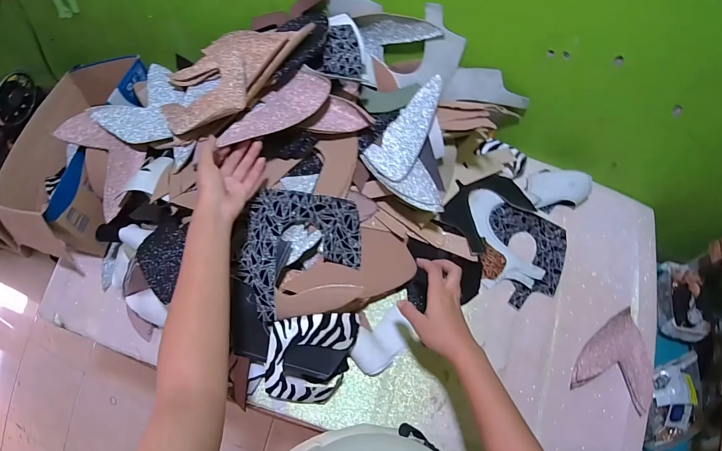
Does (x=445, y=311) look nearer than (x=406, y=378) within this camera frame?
Yes

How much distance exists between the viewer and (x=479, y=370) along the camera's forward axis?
0.415 m

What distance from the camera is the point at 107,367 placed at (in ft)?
3.990

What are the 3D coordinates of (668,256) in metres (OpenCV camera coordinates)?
(0.743, 0.045, 0.730)

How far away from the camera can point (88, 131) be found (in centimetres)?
52.8

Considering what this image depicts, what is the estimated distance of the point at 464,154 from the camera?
0.682 meters

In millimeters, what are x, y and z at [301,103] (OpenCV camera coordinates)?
(-84, -175, 538)

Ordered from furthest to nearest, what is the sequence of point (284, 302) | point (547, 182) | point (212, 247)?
point (547, 182), point (284, 302), point (212, 247)

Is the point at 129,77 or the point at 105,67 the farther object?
the point at 105,67

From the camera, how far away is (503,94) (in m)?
0.618

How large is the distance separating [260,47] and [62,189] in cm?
38.5

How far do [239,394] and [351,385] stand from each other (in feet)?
0.559

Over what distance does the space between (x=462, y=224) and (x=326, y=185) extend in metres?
0.225

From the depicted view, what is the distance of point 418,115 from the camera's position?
57.8cm

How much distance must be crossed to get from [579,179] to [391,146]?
0.386 meters

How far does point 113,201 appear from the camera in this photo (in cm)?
55.9

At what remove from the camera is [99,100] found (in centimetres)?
77.8

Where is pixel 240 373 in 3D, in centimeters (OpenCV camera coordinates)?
(-18.0, 21.5, 52.9)

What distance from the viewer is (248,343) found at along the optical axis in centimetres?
51.4

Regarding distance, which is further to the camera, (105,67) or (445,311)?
(105,67)

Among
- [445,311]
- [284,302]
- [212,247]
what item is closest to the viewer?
[212,247]

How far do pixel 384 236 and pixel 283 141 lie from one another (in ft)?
0.697

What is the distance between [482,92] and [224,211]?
46.3cm
